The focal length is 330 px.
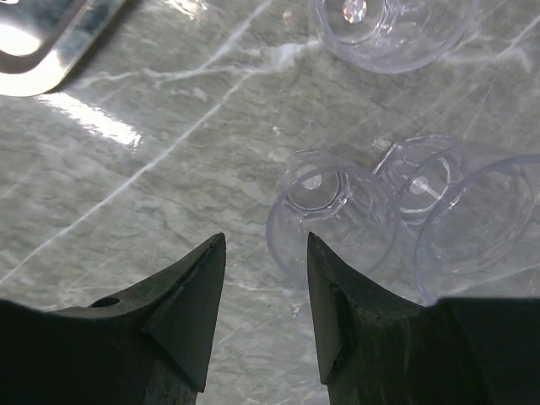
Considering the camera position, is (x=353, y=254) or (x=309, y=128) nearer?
(x=309, y=128)

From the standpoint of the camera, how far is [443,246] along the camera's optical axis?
9.74 inches

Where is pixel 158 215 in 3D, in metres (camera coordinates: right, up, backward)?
(-0.080, -0.010, -0.225)

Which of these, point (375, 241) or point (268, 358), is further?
point (268, 358)

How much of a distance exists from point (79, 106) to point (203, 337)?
6.43 inches

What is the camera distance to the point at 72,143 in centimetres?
20.4

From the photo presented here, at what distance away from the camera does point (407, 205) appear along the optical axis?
0.233m

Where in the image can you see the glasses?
(334,219)

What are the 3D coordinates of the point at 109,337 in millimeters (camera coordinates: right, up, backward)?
(-25, -21, -49)

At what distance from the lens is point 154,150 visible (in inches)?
8.19

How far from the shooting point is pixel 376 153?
217mm

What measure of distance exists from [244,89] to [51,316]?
0.176 meters

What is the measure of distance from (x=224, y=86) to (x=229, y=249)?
11.0 centimetres

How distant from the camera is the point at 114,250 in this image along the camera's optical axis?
0.233m

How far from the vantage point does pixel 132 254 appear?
235 millimetres

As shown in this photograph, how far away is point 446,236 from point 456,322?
0.782 feet

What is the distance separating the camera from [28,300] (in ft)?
0.805

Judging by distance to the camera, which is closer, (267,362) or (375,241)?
(375,241)
